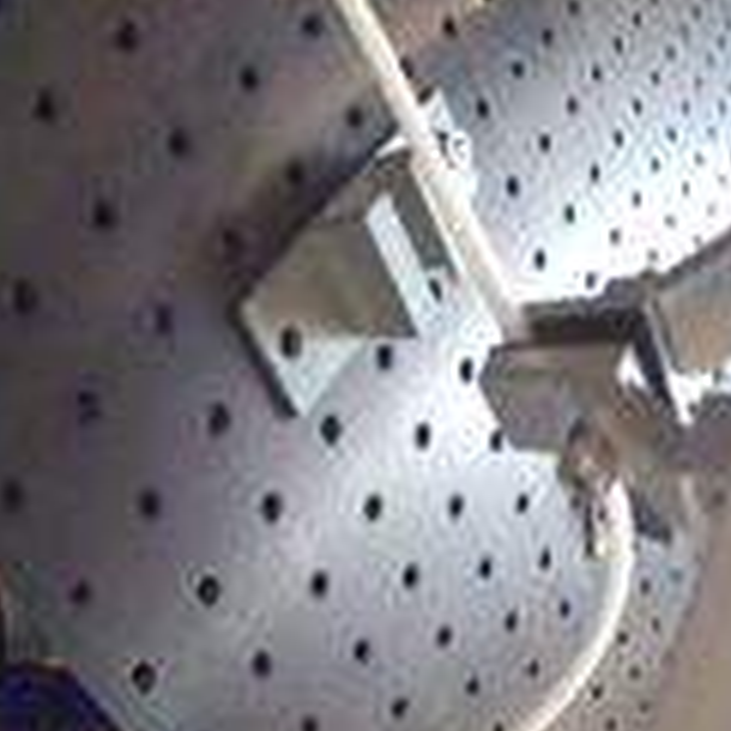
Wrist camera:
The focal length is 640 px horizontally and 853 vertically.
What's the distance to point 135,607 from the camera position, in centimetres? 15.1 centimetres.
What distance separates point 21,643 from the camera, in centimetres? 45.6 centimetres.
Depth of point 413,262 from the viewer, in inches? 6.4 inches.
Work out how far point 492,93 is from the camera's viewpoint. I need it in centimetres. 21.7 centimetres.
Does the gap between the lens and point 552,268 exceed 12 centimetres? Yes.
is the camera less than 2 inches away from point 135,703 No.
